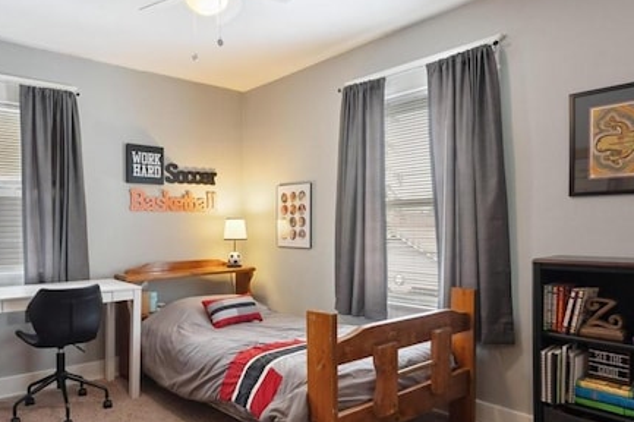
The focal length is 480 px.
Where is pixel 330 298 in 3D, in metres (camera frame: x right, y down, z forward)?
(0.10, 0.71, 3.89)

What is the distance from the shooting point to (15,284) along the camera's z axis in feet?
10.8

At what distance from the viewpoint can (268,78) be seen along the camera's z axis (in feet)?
14.5

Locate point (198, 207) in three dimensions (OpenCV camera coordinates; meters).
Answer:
(-1.12, -0.03, 4.36)

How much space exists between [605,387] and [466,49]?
6.45 ft

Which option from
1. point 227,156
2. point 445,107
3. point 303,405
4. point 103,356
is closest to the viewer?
point 303,405

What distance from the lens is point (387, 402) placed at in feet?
7.52

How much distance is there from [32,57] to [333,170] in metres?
2.46

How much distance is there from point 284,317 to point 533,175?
6.77ft

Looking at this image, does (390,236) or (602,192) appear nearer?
(602,192)

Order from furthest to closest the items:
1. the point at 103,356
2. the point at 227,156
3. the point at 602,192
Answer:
1. the point at 227,156
2. the point at 103,356
3. the point at 602,192

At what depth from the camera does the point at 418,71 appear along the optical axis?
3.32 metres

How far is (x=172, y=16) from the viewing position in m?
3.08

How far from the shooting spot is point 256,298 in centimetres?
449

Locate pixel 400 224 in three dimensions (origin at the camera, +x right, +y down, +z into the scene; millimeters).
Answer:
(581, 101, 3448)

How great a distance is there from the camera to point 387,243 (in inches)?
137

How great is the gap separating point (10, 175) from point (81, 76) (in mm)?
960

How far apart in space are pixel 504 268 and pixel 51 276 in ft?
10.2

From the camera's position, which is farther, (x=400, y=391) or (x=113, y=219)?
(x=113, y=219)

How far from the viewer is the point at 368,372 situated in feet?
7.78

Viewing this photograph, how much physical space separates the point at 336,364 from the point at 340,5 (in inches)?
86.0

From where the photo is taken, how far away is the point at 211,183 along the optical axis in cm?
445

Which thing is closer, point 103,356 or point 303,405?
point 303,405
